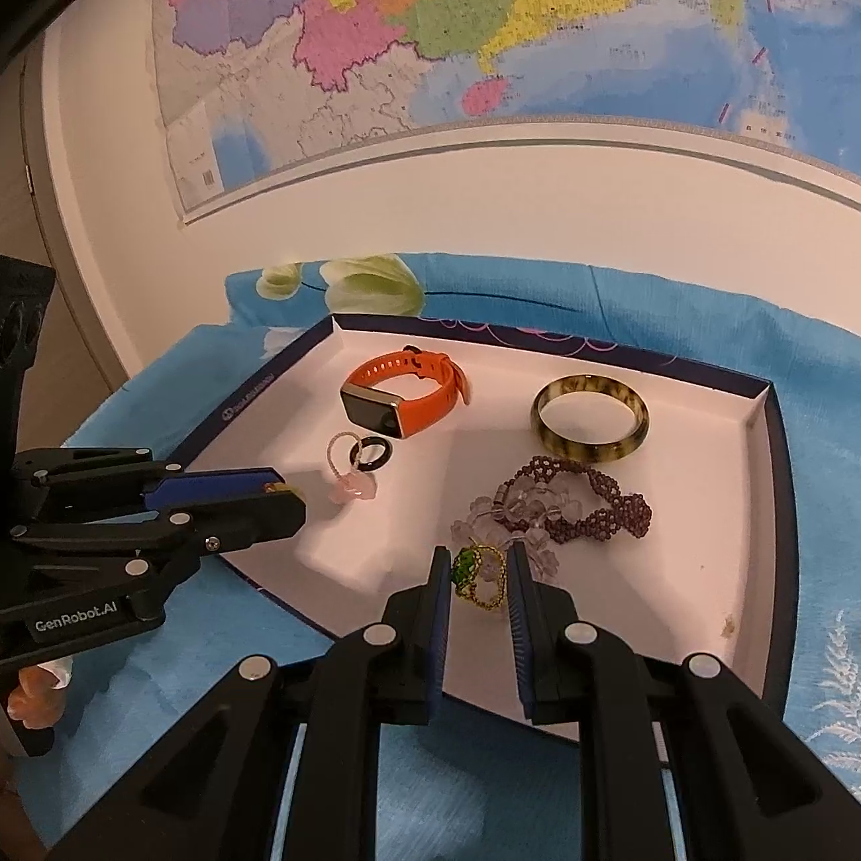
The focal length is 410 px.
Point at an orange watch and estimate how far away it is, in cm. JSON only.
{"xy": [394, 416], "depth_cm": 20.1}
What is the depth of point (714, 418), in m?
0.194
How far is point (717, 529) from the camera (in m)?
0.152
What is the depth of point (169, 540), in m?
0.090
